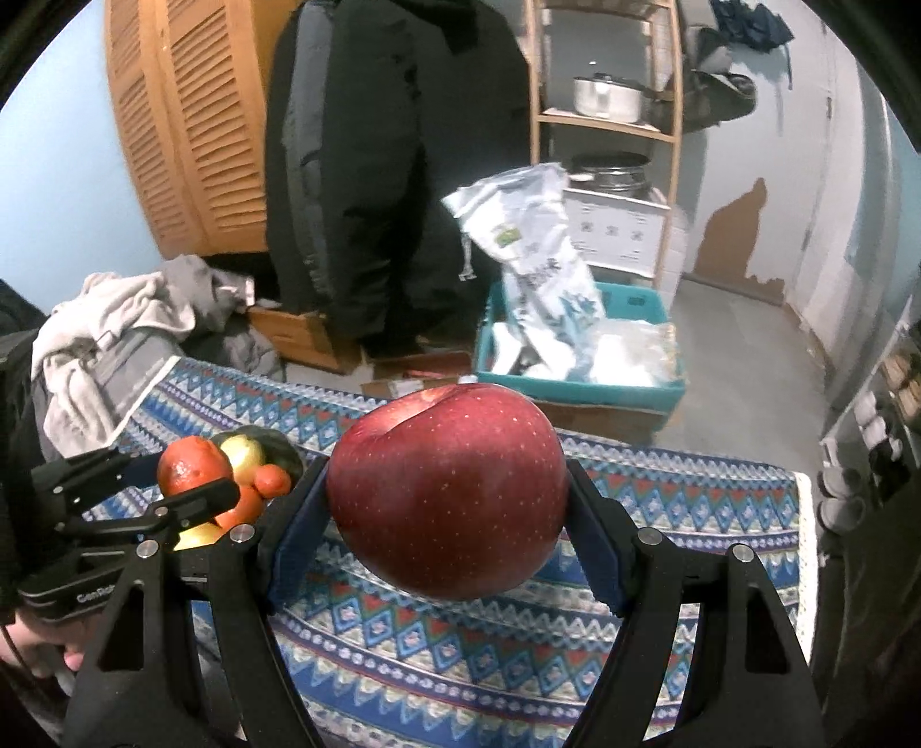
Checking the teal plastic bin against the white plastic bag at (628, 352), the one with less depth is the white plastic bag.
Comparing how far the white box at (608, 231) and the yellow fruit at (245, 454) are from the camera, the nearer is the yellow fruit.
